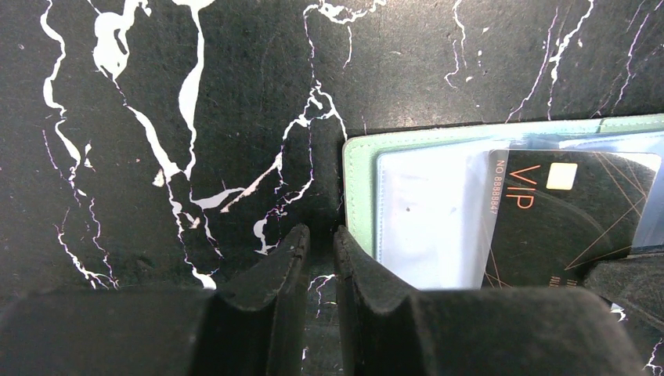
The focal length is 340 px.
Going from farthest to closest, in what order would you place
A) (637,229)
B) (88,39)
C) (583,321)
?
(637,229) > (88,39) > (583,321)

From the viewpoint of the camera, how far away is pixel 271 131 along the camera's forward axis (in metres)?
0.129

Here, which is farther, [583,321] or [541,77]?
[541,77]

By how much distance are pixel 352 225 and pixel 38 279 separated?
14.4 centimetres

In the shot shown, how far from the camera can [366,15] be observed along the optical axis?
0.371 ft

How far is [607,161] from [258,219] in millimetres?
142

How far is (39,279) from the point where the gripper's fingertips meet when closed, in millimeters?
130

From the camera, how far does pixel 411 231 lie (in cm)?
14.6

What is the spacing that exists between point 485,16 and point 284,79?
2.86 inches

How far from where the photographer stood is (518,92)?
0.420 feet

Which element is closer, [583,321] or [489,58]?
[583,321]

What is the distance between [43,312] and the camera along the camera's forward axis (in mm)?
32

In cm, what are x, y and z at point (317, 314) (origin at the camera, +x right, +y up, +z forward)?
(-0.4, -6.3, 17.3)

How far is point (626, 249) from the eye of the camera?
0.134 meters

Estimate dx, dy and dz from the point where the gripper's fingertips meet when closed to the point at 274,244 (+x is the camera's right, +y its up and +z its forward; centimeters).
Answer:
(-2.1, -0.6, 0.3)

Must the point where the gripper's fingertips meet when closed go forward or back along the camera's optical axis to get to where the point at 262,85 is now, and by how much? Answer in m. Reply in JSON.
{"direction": "back", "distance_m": 0.029}

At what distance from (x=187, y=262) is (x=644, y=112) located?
0.666 feet

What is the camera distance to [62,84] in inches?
4.57

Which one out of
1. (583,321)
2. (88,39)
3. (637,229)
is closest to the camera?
(583,321)

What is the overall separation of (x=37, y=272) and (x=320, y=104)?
5.80 inches

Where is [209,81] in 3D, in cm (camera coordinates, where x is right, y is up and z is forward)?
(-4.1, 3.9, 11.9)

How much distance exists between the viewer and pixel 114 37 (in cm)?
11.1

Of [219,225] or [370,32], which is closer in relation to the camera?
[370,32]

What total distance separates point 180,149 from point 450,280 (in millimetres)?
130

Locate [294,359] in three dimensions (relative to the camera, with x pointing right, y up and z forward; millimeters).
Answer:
(-9, -46, 92)

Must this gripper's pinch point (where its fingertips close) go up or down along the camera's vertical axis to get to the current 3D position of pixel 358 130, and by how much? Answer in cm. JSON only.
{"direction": "up", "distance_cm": 4.1}

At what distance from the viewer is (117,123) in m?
0.123
